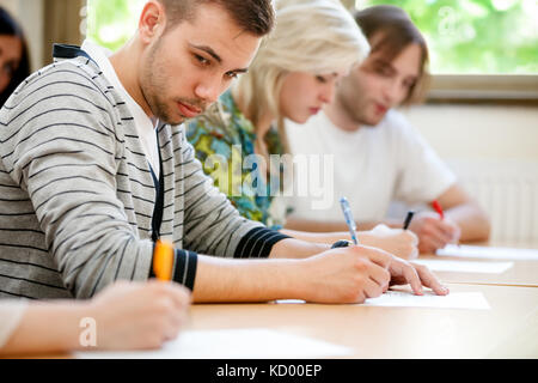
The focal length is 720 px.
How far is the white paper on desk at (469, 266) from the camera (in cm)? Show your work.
Edges: (414, 262), (512, 266)
Real span ≈ 22.6 cm
Span in the image = sqrt((512 - 414)^2 + (266 - 262)^2) = 98 px
Distance from the camera = focal length * real span / span in the image = 720 * 22.6 / 98 = 166.0 cm
